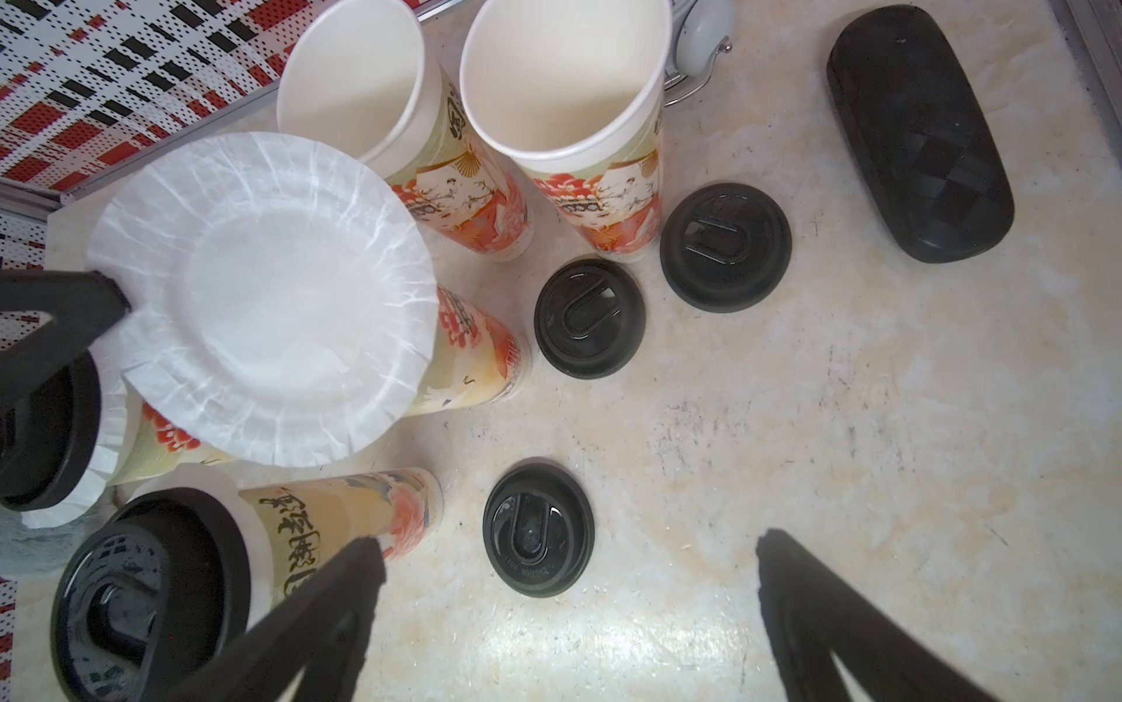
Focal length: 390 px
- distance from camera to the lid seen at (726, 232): 11.0 inches
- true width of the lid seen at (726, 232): 3.4 inches
